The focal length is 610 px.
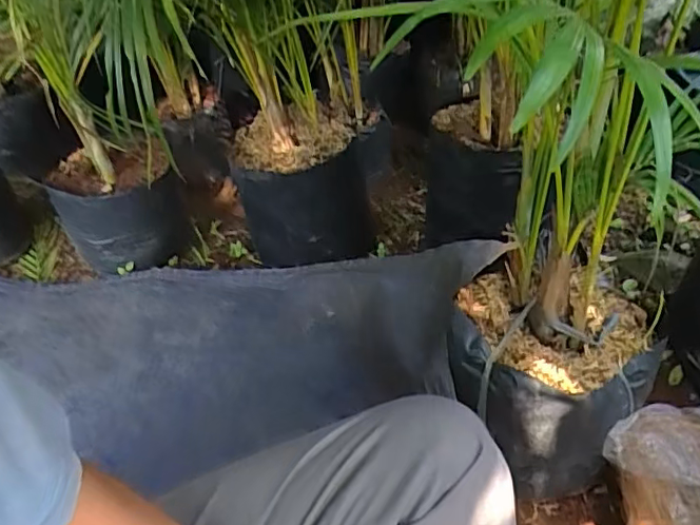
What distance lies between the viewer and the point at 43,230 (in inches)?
49.72

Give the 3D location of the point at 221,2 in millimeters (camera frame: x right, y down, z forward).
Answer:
(-160, -325, 770)

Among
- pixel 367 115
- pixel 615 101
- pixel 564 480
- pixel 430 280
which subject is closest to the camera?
pixel 615 101

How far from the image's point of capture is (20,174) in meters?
1.399

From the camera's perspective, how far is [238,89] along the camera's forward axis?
1.601 meters

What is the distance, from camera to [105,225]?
40.69 inches

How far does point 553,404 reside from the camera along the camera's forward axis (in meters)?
0.492

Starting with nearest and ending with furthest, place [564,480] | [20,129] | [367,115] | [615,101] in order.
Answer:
1. [615,101]
2. [564,480]
3. [367,115]
4. [20,129]

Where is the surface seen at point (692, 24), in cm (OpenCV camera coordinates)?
(53.8, -37.4, 94.8)

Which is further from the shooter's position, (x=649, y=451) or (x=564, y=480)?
(x=564, y=480)

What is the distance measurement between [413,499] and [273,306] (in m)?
0.491

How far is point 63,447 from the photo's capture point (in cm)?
33.1

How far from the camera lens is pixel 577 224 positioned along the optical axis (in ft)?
1.533

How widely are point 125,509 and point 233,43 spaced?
2.089ft

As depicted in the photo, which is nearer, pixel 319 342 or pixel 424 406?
pixel 424 406

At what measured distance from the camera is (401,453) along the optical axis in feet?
1.378

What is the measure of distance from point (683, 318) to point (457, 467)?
1.572 ft

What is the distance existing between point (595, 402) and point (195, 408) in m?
0.460

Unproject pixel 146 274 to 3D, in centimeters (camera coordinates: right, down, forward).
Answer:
(-32.8, 2.0, 99.3)

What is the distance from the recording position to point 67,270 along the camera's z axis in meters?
1.167

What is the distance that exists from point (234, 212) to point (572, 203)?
93.7 centimetres

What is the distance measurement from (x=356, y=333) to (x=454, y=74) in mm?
818
